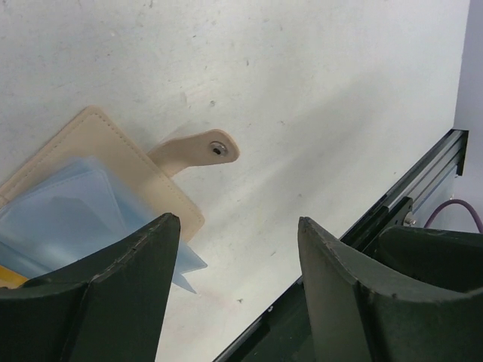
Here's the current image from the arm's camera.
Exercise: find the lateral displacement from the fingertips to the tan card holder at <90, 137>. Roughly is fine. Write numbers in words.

left: seventy-five millimetres

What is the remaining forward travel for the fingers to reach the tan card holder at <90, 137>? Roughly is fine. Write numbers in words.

forty millimetres

